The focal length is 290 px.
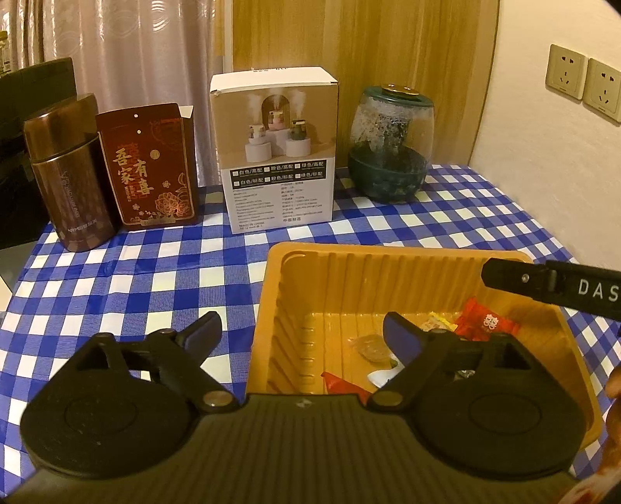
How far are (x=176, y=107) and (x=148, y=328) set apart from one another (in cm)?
23.0

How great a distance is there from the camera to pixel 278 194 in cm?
34.0

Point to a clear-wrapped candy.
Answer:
[371,347]

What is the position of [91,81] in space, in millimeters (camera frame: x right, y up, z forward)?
(-912, 705, 838)

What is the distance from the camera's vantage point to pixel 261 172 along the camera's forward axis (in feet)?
1.036

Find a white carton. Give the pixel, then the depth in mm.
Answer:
[276, 155], 306 mm

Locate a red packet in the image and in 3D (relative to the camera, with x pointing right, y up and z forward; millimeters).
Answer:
(483, 322), at (171, -73, 230)

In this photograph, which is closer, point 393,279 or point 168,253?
point 393,279

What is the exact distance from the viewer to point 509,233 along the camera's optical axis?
383 millimetres

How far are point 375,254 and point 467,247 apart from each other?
197mm

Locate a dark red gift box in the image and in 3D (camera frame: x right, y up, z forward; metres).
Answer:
(150, 165), at (-0.182, 0.095, 0.300)

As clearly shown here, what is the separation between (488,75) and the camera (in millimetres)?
433

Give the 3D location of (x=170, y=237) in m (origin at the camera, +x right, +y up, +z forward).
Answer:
(-0.172, 0.010, 0.347)

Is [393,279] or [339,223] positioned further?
[339,223]

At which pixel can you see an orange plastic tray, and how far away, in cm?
[388, 268], 24.9 cm

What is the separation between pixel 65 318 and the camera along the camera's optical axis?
23.2 centimetres

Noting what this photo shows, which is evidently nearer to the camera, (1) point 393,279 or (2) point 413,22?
(1) point 393,279

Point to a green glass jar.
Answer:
[390, 144]

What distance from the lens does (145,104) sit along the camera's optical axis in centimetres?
101.6

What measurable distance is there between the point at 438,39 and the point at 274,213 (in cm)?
42.4

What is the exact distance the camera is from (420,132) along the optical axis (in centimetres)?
34.9

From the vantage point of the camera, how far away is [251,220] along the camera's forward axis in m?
0.356

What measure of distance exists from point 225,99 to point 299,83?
0.075 metres
